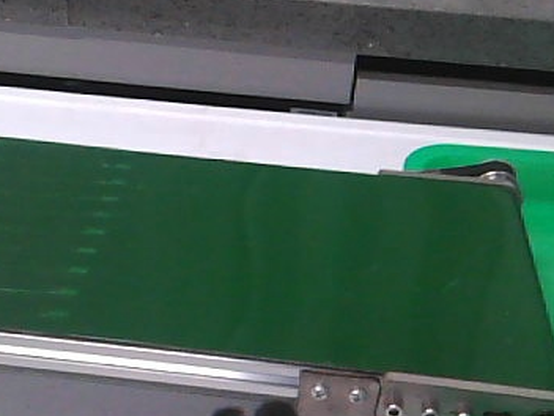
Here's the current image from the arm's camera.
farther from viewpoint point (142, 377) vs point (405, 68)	point (405, 68)
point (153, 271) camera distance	365 mm
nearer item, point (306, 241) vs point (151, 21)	point (306, 241)
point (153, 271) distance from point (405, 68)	332 mm
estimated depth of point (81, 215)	396 mm
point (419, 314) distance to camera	351 mm
